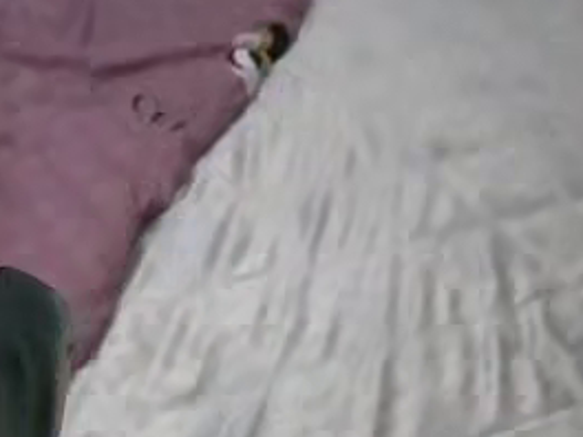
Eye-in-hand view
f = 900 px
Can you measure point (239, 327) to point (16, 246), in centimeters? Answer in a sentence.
A string stretched from point (239, 327) to point (16, 246) would measure 16.4cm.
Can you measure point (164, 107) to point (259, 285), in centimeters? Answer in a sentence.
A string stretched from point (164, 107) to point (259, 285) would measure 21.6cm.
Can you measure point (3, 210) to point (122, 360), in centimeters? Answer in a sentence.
A string stretched from point (3, 210) to point (122, 360) would measure 14.8cm.
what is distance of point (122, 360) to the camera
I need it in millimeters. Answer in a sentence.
The distance from the camera to point (122, 360) is 586mm.
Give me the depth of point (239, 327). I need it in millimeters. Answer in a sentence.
The camera is separated from point (239, 327) by 632mm.
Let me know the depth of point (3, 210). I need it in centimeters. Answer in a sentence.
Point (3, 210) appears at a camera distance of 64.1cm.
